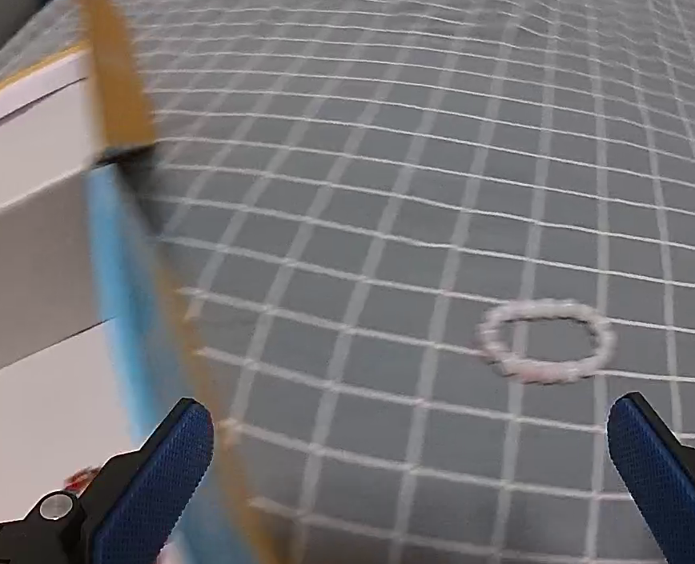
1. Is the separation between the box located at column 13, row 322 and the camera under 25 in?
Yes
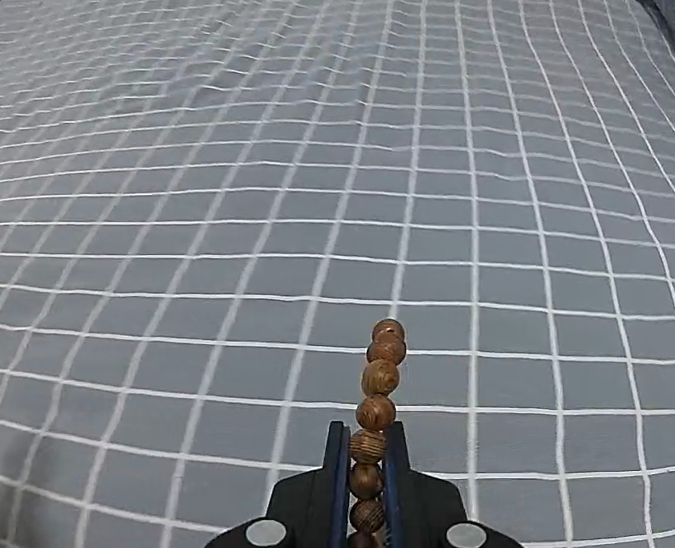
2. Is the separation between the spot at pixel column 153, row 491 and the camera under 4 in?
No
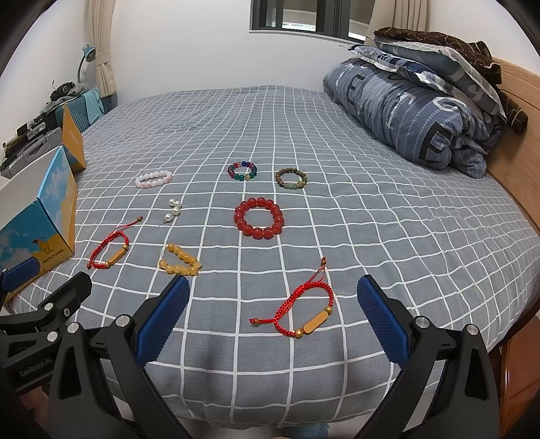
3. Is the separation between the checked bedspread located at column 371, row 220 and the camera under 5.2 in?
No
